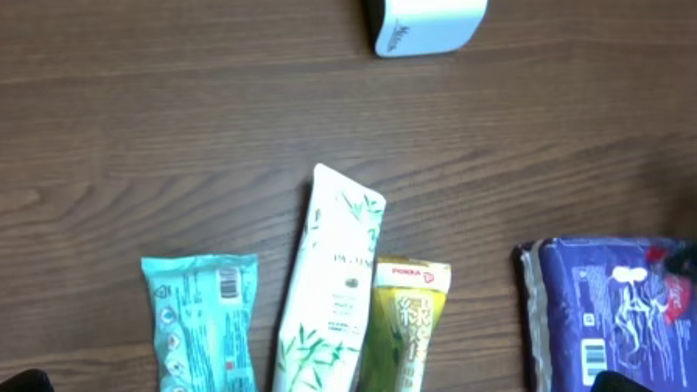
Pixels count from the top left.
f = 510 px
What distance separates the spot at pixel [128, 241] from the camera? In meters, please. 0.373 m, roughly.
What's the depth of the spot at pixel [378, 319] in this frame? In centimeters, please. I'd say 36.9 cm.
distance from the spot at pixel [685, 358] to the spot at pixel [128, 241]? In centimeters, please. 41.8 cm or so.
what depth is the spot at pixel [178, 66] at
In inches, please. About 16.4 in from the camera.
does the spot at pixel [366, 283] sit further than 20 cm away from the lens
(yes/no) yes
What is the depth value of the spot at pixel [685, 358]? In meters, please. That's 0.373 m.
